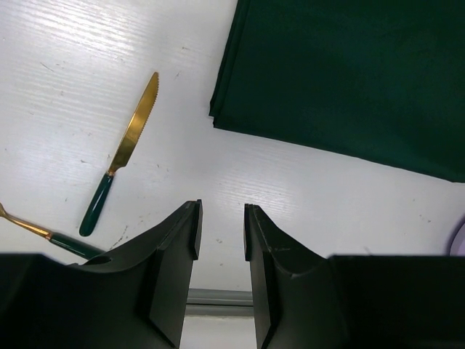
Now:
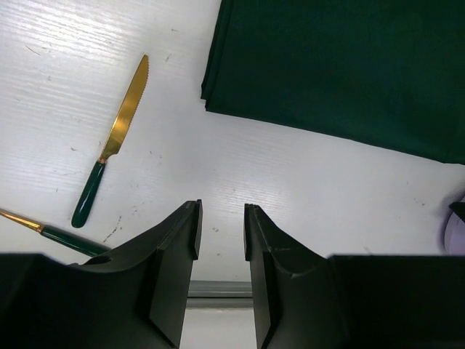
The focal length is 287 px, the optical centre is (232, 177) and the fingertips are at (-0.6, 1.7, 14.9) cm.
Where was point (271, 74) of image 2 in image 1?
[280, 92]
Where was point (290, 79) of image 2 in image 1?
[300, 98]
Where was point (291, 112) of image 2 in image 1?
[299, 130]
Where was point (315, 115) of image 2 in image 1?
[323, 134]
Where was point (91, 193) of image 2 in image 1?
[99, 203]
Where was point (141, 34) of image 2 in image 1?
[152, 52]
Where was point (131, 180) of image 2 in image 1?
[138, 192]
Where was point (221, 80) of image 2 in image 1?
[229, 98]
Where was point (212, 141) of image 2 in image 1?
[219, 156]
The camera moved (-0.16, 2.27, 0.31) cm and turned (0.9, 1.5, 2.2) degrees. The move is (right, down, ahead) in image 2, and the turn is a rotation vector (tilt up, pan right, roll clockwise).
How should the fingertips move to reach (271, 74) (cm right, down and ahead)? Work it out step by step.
Same point in image 1: (280, 92)
Lens distortion: small
Without the rotation = (280, 92) rotated by (-0.9, -1.5, -2.2) degrees = (269, 96)
Parallax in y = 96 − 74 = 22 px
Pixels from centre = 96 − 177 = -81 px
Depth = (focal length × move down − pixels from centre × move ahead) ÷ parallax = (287 × 2.27 − (-81) × 0.31) ÷ 22 = (651.49 − (-25.11)) ÷ 22 = 676.6 ÷ 22 = 30.8 cm
Right of the camera = (x − centre x) × depth ÷ focal length = (271 − 232) × 30.8 ÷ 287 = 4.2 cm
Down from the camera = (y − centre y) × depth ÷ focal length = (74 − 177) × 30.8 ÷ 287 = -11.1 cm
Offset = (right, down, depth) − fingertips = (4.2, -11.1, 30.8) − (-0.6, 1.7, 14.9) = (4.8, -12.8, 15.9) cm
Between the fingers? no
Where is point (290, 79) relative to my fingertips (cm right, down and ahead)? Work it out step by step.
Same point in image 1: (300, 98)
Lens distortion: small
Without the rotation = (300, 98) rotated by (-0.9, -1.5, -2.2) degrees = (289, 101)
Parallax in y = 101 − 79 = 22 px
Pixels from centre = 101 − 177 = -76 px
Depth = (focal length × move down − pixels from centre × move ahead) ÷ parallax = (287 × 2.27 − (-76) × 0.31) ÷ 22 = (651.49 − (-23.56)) ÷ 22 = 675.05 ÷ 22 = 30.7 cm
Right of the camera = (x − centre x) × depth ÷ focal length = (290 − 232) × 30.7 ÷ 287 = 6.2 cm
Down from the camera = (y − centre y) × depth ÷ focal length = (79 − 177) × 30.7 ÷ 287 = -10.5 cm
Offset = (right, down, depth) − fingertips = (6.2, -10.5, 30.7) − (-0.6, 1.7, 14.9) = (6.8, -12.2, 15.8) cm
Between the fingers? no
